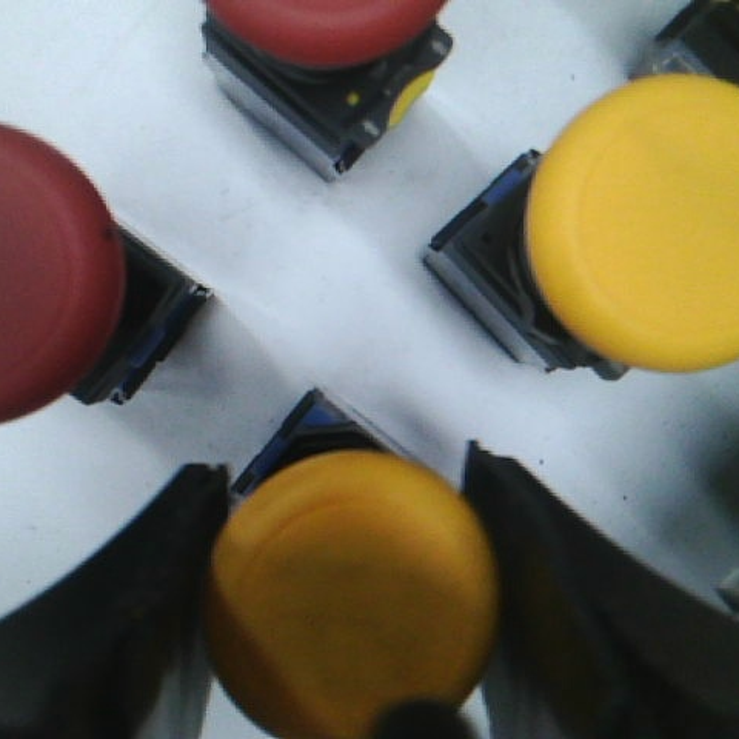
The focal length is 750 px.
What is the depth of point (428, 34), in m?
0.13
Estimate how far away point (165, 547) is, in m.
0.09
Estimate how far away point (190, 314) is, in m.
0.16
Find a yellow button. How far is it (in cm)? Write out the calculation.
Location: (676, 214)
Opposite edges: (675, 76), (675, 370)
Size in pixels = 370 - 76 = 294 px
Real size ≈ 3.7 cm
Distance = focal length * real size / size in pixels = 750 * 3.7 / 294 = 9.4 cm
